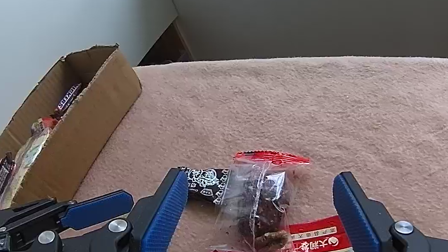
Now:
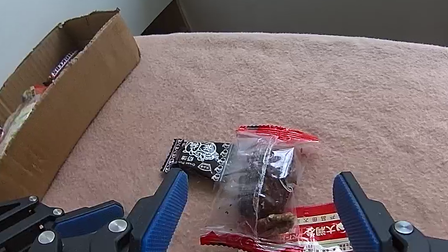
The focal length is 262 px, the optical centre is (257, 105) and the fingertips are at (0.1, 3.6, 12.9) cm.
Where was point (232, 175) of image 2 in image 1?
[231, 199]
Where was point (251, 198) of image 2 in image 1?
[247, 219]
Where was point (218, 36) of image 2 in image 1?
[214, 65]
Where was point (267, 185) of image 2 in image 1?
[262, 207]
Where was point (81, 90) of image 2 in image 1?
[88, 124]
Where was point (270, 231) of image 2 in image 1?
[266, 247]
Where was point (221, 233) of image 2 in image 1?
[223, 251]
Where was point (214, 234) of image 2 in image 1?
out of view
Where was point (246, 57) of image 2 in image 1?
[240, 85]
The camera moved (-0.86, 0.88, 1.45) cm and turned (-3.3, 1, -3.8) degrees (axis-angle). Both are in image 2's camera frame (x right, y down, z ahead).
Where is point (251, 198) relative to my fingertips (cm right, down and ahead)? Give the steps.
Match in image 1: (247, 219)
Lens distortion: too large to triangulate
Depth by eye ≈ 12.6 cm
Right of the camera = (x - centre x) * depth / focal length = (251 - 257) * 12.6 / 262 = -0.3 cm
Down from the camera = (y - centre y) * depth / focal length = (198 - 105) * 12.6 / 262 = 4.5 cm
From the fingertips = (right, down, depth) - fingertips = (-0.3, 4.5, 12.6) - (0.1, 3.6, 12.9) = (-0.4, 0.9, -0.3) cm
If I closed now, would that point be between the fingertips? yes
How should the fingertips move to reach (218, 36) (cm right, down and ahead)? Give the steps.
Match in image 1: (214, 65)
Lens distortion: too large to triangulate
Depth by eye ≈ 26.6 cm
Right of the camera ≈ -4.1 cm
Down from the camera ≈ -7.3 cm
From the fingertips = (right, down, depth) - fingertips = (-4.1, -7.3, 26.6) - (0.1, 3.6, 12.9) = (-4.2, -10.9, 13.7) cm
If I closed now, would that point be between the fingertips? no
